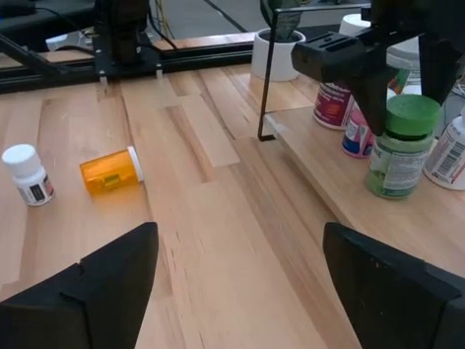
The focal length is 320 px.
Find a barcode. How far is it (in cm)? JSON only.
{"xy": [456, 152], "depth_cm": 32.1}
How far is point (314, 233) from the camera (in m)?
0.356
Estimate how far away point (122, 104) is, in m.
0.551
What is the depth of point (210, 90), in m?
0.598
